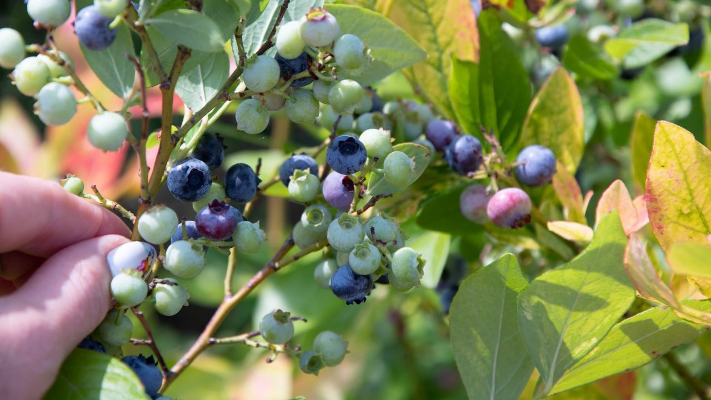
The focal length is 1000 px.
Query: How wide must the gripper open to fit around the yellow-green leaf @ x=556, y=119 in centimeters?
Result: 2.3 cm
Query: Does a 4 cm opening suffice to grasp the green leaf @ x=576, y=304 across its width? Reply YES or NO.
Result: YES
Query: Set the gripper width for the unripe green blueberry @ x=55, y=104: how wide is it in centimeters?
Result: 1.2 cm
